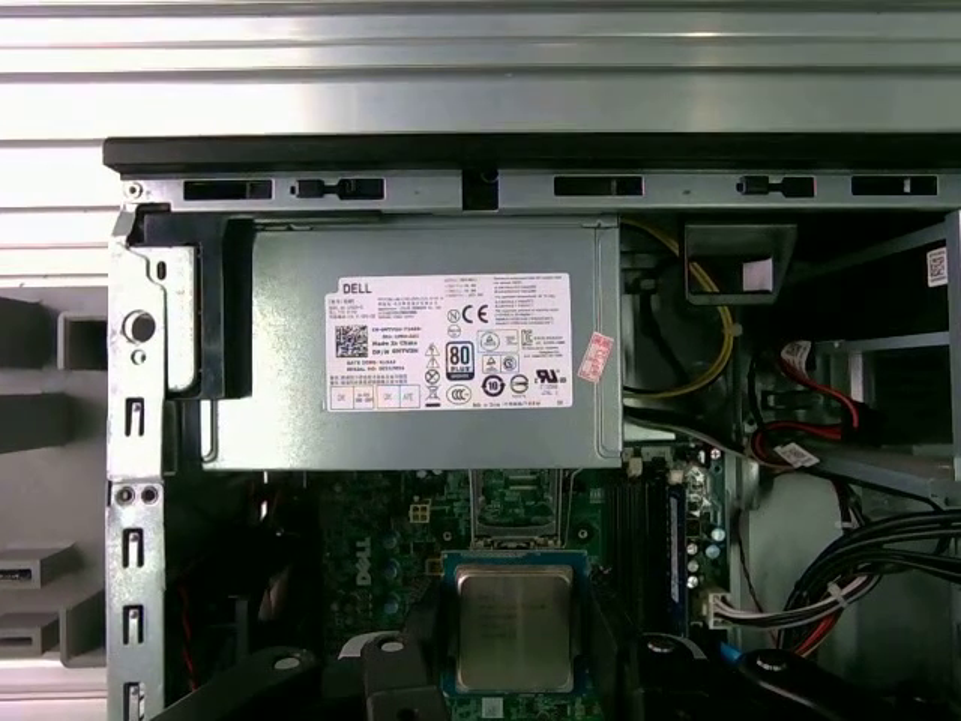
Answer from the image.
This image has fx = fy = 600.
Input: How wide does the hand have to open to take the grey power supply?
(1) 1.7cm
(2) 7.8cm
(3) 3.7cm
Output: (2)
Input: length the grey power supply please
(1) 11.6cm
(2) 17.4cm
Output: (1)
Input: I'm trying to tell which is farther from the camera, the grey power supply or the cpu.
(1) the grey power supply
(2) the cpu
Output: (1)
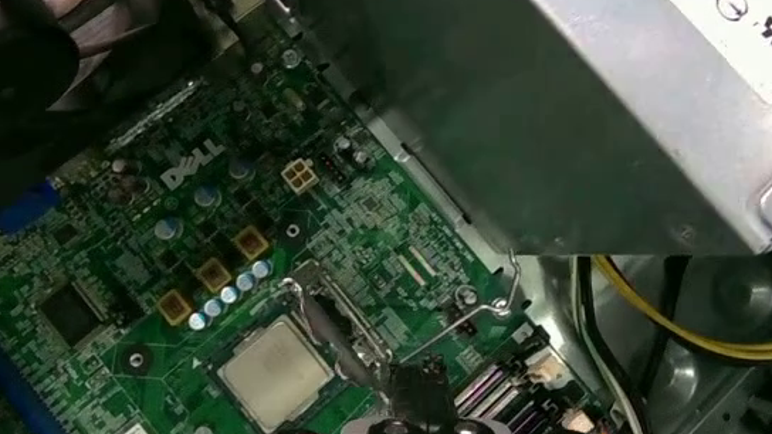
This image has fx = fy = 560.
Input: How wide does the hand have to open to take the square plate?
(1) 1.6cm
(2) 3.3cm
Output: (2)
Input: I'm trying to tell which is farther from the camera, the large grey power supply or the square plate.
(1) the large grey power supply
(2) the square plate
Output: (2)
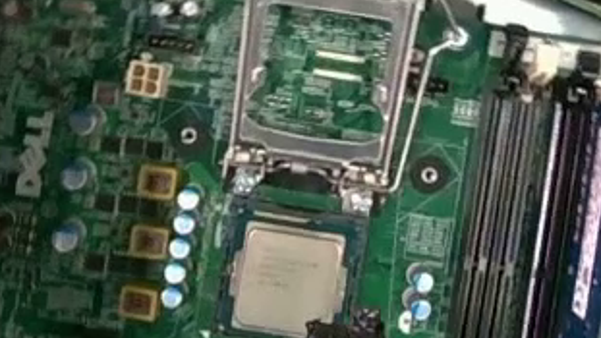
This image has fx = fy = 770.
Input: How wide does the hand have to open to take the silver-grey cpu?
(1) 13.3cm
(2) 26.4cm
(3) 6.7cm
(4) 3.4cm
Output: (4)
